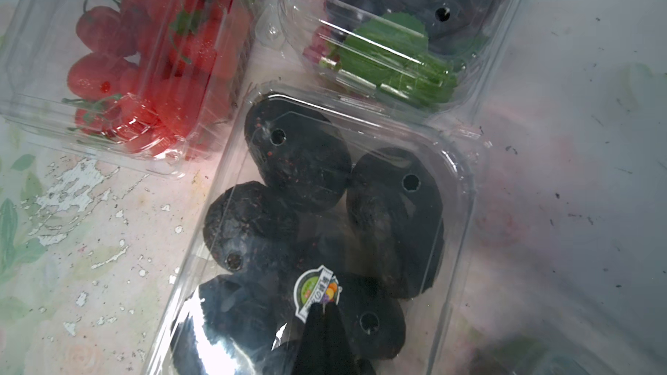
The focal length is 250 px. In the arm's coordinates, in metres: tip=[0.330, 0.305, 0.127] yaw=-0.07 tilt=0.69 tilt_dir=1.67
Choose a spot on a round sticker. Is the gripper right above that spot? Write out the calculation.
Round sticker: pixel (316, 288)
Going straight down, the gripper lands at: (327, 292)
Error right in the picture ≈ -0.005 m
Error up in the picture ≈ 0.002 m
Picture right, in the arm's axes = (cos(yaw), sin(yaw)) = (cos(-0.07), sin(-0.07)) = (0.998, -0.070)
Picture up, in the arm's axes = (-sin(yaw), cos(yaw)) = (0.070, 0.998)
Move = error right * picture right + error up * picture up = -0.005 * (0.998, -0.070) + 0.002 * (0.070, 0.998) = (-0.005, 0.002) m
Goal = tip + move = (0.330, 0.305) + (-0.005, 0.002) = (0.325, 0.307) m
Length of the move = sqrt((-0.005)^2 + 0.002^2) = 0.005 m
Lined up (within 0.02 m)? 0.005 < 0.02, so yes
